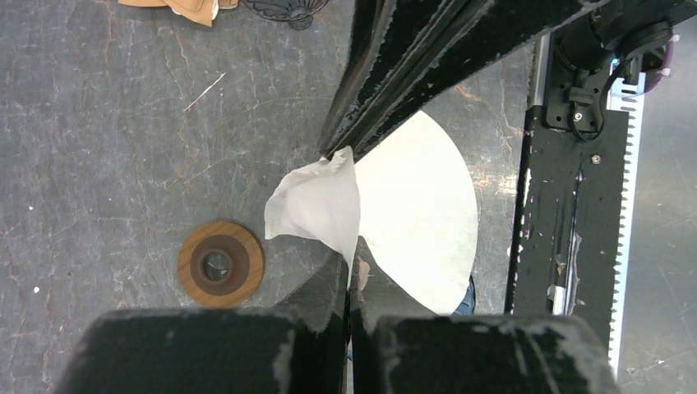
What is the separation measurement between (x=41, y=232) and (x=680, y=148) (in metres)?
0.768

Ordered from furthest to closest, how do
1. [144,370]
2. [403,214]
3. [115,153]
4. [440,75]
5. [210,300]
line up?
1. [115,153]
2. [210,300]
3. [403,214]
4. [440,75]
5. [144,370]

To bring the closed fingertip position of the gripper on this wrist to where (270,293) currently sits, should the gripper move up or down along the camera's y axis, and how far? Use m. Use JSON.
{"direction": "down", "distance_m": 0.093}

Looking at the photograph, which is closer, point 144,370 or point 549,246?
point 144,370

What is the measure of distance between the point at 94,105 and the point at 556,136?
0.562m

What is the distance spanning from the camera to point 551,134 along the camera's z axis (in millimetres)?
421

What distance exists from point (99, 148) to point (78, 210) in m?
0.079

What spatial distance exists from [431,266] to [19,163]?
0.522 m

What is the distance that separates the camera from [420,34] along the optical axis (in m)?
0.073

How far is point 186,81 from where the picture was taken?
0.434 m

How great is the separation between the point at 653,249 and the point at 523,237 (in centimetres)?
15.0

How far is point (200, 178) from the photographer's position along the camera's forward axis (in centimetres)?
42.5

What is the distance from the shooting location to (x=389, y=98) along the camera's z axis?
87 mm

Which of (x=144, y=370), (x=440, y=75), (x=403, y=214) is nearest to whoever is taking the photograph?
(x=144, y=370)

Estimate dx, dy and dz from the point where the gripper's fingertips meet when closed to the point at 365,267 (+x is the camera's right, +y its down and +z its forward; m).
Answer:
(0.005, 0.002, -0.045)

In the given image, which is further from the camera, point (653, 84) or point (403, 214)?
point (653, 84)

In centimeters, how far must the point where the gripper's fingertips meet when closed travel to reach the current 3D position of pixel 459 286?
6.1

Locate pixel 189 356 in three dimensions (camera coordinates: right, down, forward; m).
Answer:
(-0.014, 0.014, 0.031)

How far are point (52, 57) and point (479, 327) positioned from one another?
591 mm

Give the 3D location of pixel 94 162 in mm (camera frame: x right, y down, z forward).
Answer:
(-316, -44, 429)

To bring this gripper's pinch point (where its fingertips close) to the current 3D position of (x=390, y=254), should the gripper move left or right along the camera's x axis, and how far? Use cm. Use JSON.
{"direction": "right", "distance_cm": 1.8}

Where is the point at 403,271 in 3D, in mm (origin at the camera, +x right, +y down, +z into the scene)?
(23, 33, 161)

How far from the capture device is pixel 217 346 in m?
0.032

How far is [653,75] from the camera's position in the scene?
0.423 meters

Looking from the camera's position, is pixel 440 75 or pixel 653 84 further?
pixel 653 84

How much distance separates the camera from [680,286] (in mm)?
405

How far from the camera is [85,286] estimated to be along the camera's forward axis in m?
0.419
